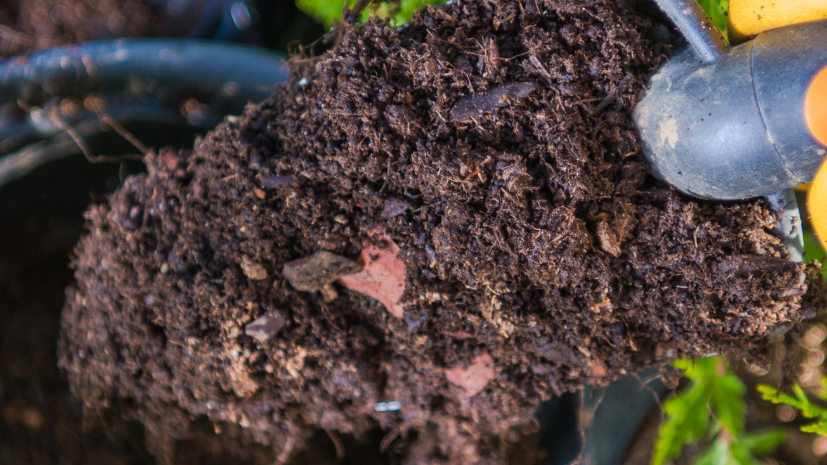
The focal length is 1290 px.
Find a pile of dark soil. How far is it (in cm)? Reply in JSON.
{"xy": [427, 248], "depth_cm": 25.1}
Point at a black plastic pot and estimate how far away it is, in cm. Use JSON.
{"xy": [62, 173], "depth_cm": 33.0}
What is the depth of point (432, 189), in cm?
24.5
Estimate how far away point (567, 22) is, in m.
0.236
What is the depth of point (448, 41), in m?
0.242
